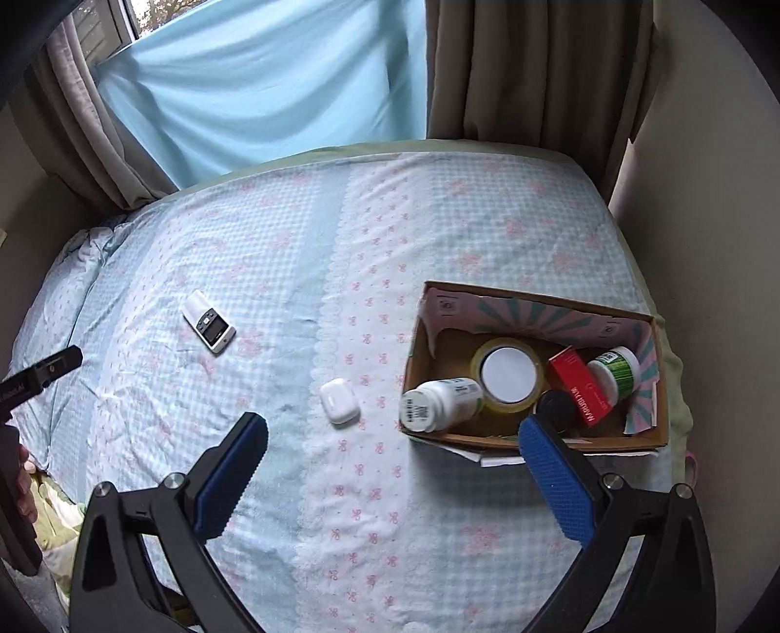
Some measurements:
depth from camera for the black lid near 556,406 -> about 0.306 m
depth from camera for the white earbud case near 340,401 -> about 0.384 m
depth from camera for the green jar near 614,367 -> about 0.288 m
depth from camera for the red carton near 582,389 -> about 0.311 m
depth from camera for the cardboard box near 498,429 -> about 0.344 m
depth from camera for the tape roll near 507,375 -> about 0.336 m
